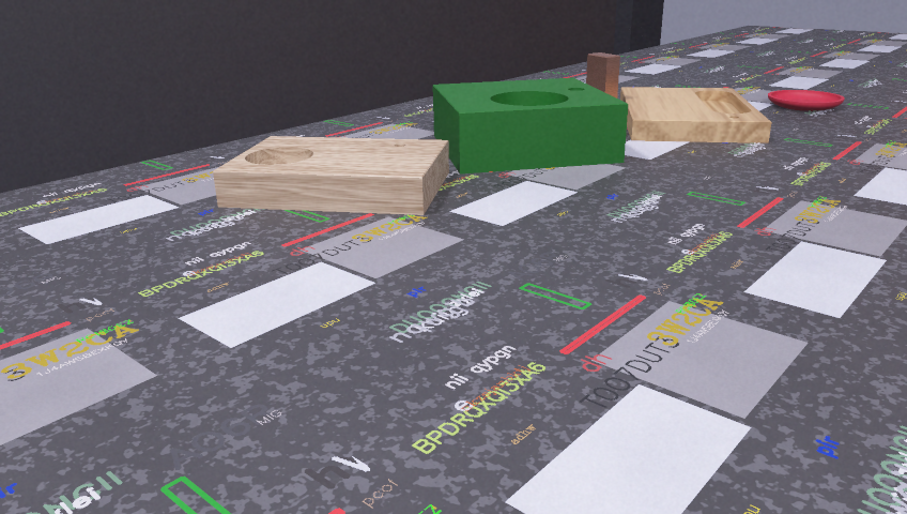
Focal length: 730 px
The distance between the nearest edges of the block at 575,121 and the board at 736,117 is 2.8 cm.
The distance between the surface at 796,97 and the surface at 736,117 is 16.4 cm.
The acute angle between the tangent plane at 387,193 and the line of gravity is 0°.
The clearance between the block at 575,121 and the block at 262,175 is 0.6 cm.
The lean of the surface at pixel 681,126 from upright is 1°.
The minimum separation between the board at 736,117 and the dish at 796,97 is 3.1 cm.
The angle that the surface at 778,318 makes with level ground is 0°.
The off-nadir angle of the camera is 67°.
